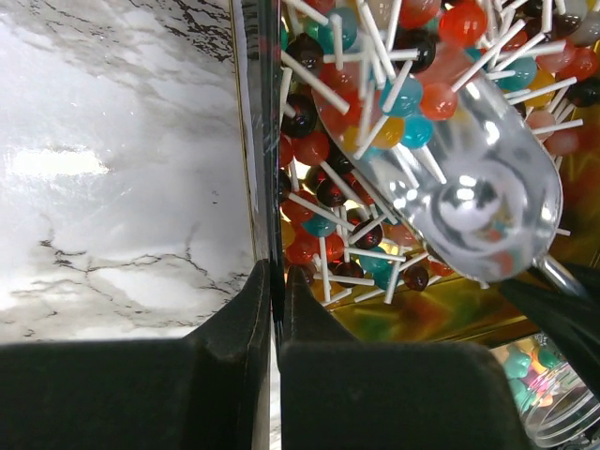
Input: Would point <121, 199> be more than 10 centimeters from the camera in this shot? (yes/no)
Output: yes
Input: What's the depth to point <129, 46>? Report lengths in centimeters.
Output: 11.8
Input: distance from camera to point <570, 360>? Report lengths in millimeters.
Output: 151
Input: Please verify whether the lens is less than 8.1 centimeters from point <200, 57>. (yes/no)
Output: no
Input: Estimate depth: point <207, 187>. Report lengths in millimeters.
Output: 150
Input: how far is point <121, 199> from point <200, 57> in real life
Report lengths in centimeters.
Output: 6.1
